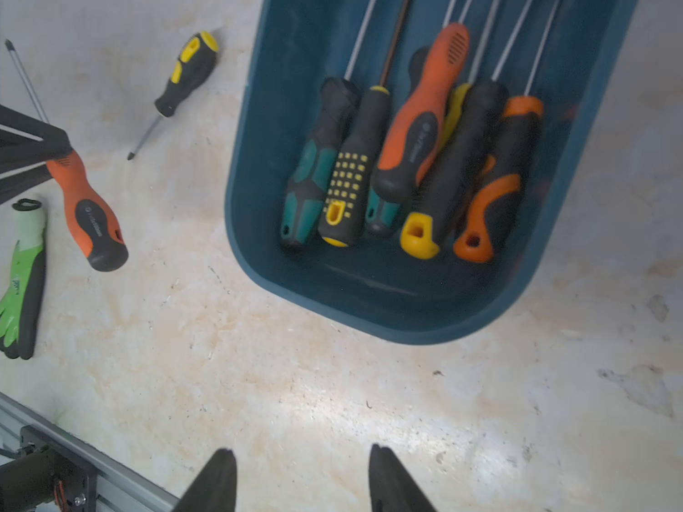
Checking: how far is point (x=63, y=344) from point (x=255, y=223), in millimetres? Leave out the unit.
395
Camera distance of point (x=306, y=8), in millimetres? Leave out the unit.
203
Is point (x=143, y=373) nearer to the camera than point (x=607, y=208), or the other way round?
point (x=607, y=208)
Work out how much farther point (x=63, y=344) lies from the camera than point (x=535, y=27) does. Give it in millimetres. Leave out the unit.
189
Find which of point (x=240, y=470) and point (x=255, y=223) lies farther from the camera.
point (x=240, y=470)
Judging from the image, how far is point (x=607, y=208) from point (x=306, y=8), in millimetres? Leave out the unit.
201
